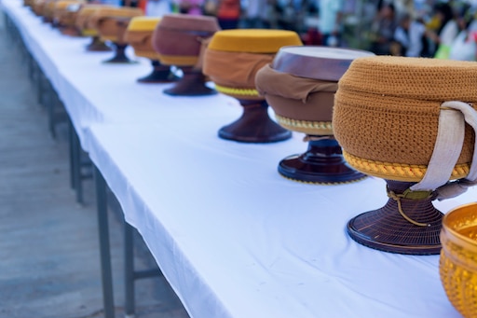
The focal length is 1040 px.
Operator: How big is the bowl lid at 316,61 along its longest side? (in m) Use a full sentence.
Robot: The longest side of the bowl lid at 316,61 is approximately 0.210 meters.
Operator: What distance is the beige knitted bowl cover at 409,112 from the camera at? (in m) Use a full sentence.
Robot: The z-distance from the camera to the beige knitted bowl cover at 409,112 is 1.693 meters.
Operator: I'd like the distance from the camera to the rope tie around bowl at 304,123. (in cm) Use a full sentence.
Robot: The distance between the lens and the rope tie around bowl at 304,123 is 212.5 centimeters.
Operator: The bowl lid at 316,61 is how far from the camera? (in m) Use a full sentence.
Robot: The depth of the bowl lid at 316,61 is 2.104 meters.
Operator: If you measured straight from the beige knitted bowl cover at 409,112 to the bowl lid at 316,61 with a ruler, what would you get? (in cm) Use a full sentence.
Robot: distance from the beige knitted bowl cover at 409,112 to the bowl lid at 316,61 is roughly 45.1 centimeters
